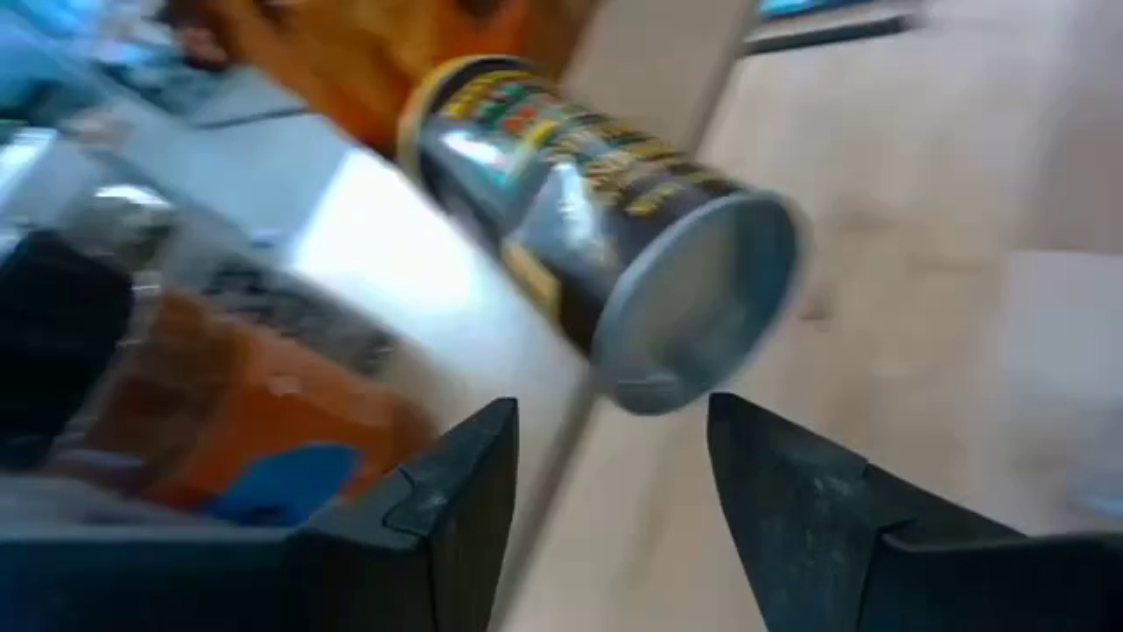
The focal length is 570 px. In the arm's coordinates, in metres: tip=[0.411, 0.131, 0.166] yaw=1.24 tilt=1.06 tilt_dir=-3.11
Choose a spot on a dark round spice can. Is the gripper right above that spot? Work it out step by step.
Dark round spice can: pixel (650, 248)
Spot straight below the gripper: (630, 429)
Error right in the picture ~ 0.018 m
Error up in the picture ~ 0.020 m
Picture right, in the arm's axes = (cos(yaw), sin(yaw)) = (cos(1.24), sin(1.24)) = (0.325, 0.946)
Picture up, in the arm's axes = (-sin(yaw), cos(yaw)) = (-0.946, 0.325)
Move = error right * picture right + error up * picture up = 0.018 * (0.325, 0.946) + 0.020 * (-0.946, 0.325) = (-0.013, 0.024) m
Target = tip + move = (0.411, 0.131) + (-0.013, 0.024) = (0.398, 0.155) m
Distance to move = sqrt((-0.013)**2 + 0.024**2) = 0.027 m
Lined up (within 0.02 m)? 0.027 >= 0.02, so no
